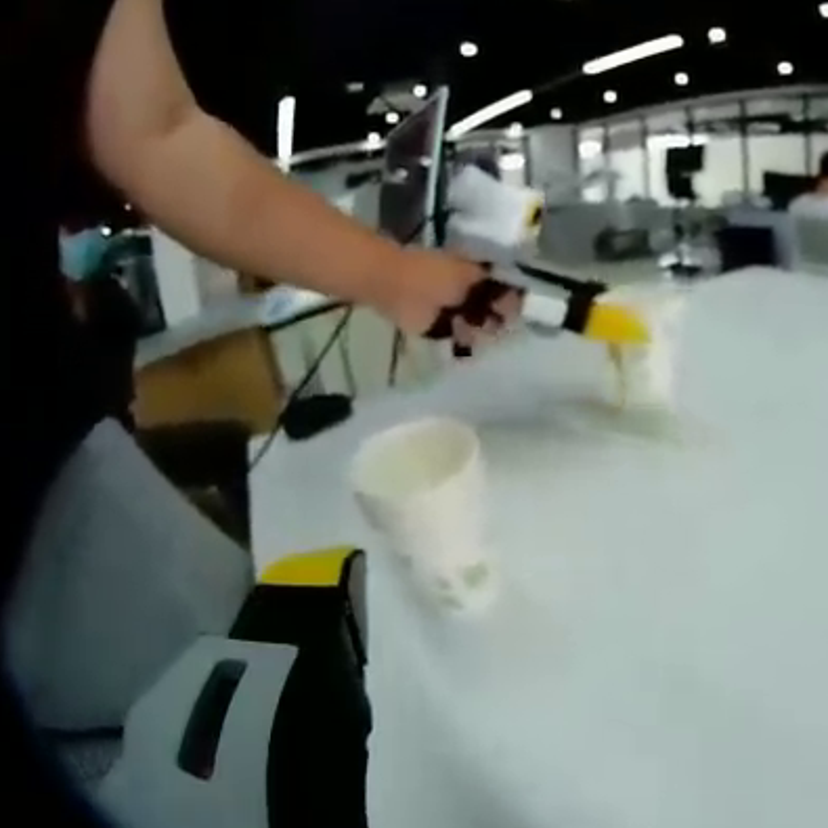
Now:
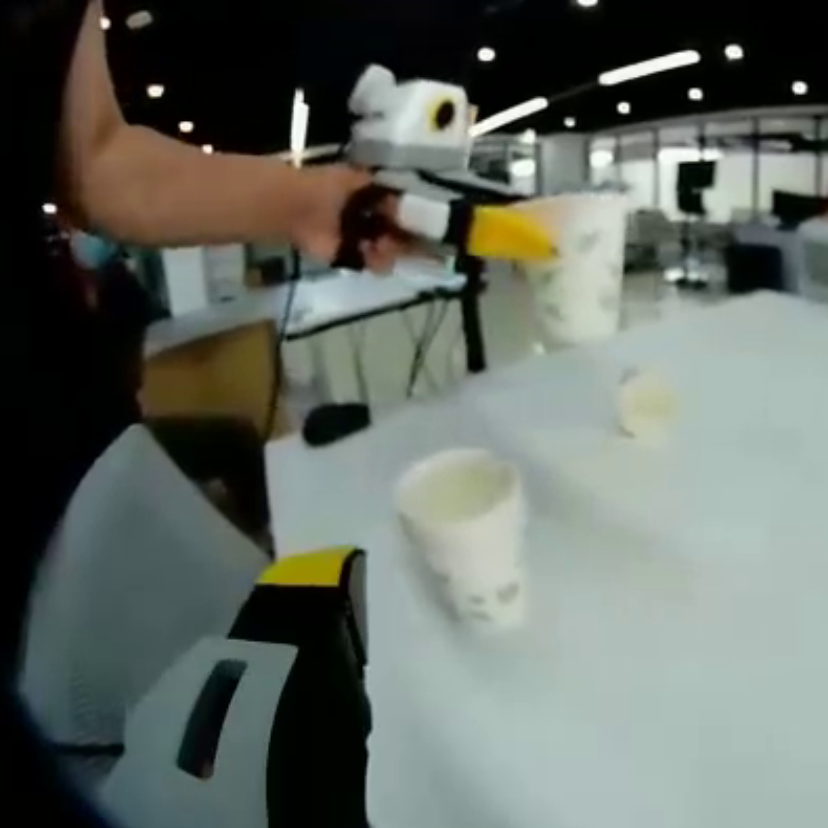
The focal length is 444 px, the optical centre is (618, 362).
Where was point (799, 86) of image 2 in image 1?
[785, 67]
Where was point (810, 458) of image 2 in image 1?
[808, 428]
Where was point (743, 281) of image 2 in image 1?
[735, 260]
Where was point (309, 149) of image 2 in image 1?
[295, 156]
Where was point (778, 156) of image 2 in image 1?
[767, 137]
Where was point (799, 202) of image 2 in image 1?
[789, 181]
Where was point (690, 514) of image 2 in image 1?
[681, 491]
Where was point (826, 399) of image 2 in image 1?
[823, 368]
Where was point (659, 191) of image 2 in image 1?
[649, 178]
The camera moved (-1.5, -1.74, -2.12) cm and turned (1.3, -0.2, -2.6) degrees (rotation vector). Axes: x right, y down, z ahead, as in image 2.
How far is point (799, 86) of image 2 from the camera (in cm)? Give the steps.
Match in image 1: (785, 67)
Lens distortion: too large to triangulate
Depth by eye ~ 407.7 cm
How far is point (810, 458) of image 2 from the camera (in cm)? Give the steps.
Match in image 1: (808, 428)
Lens distortion: too large to triangulate
Depth by eye ~ 41.9 cm
